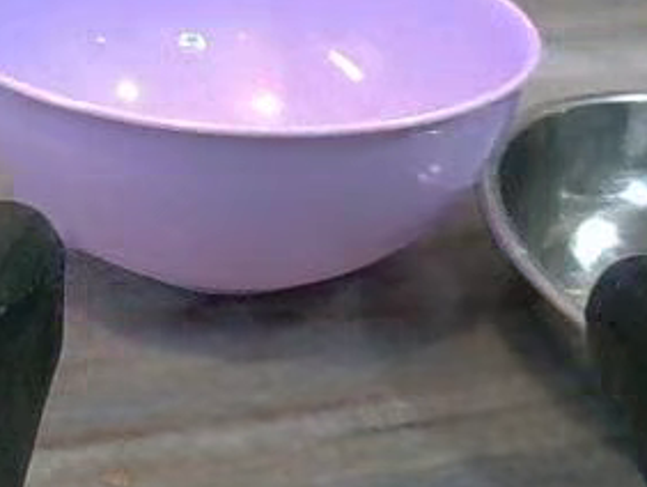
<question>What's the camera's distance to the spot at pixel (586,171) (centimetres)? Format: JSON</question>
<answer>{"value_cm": 25.9}</answer>
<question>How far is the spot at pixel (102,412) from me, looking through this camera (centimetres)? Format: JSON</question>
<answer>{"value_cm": 18.8}</answer>
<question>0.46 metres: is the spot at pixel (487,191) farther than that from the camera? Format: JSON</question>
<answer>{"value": false}</answer>
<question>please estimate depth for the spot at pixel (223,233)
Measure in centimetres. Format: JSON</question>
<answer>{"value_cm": 18.7}</answer>
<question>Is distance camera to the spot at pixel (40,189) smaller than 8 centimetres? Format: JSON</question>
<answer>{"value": false}</answer>
